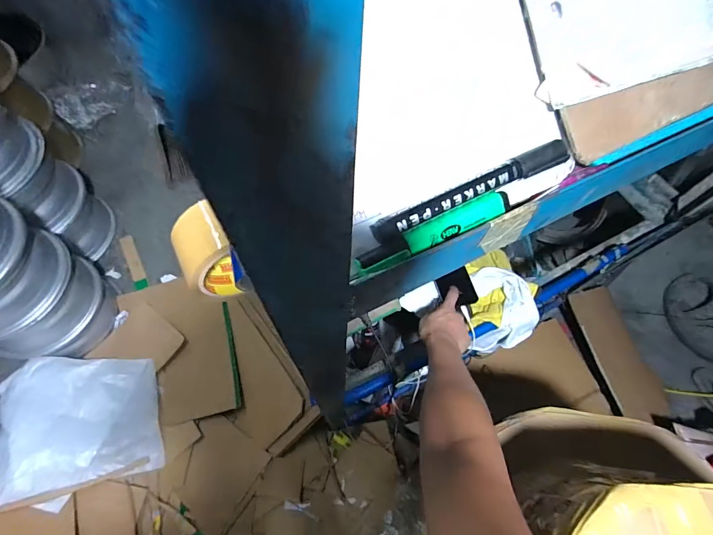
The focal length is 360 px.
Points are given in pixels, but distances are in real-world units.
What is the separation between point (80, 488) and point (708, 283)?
272.7cm

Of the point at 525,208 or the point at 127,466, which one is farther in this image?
the point at 127,466

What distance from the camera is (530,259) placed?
147.5 cm

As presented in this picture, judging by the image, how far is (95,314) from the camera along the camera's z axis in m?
1.333

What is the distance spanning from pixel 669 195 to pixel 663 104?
90.5cm

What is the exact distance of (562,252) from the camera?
1564 mm

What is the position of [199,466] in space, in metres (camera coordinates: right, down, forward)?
(-0.526, 0.668, 1.216)

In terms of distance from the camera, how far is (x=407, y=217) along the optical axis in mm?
225

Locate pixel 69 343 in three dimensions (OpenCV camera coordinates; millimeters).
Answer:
(-1030, 273, 1302)

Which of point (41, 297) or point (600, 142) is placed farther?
point (41, 297)

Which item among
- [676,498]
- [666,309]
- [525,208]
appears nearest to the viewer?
[525,208]

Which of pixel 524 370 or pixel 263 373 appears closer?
pixel 263 373

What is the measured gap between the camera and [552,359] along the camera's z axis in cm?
161.4

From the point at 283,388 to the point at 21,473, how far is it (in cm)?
78.7

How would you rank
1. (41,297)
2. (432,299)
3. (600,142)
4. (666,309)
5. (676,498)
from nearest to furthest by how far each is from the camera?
(600,142) → (676,498) → (432,299) → (41,297) → (666,309)

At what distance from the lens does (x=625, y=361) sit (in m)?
1.259

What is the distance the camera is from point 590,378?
1416 millimetres

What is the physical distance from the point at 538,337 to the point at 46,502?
6.234 ft

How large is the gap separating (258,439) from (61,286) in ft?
2.650

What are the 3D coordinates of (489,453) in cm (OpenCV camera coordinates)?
(12.5, 17.4, 34.0)

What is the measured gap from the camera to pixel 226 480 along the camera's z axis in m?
1.200

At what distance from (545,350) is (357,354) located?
93.1 cm

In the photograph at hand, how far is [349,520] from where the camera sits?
3.883 feet
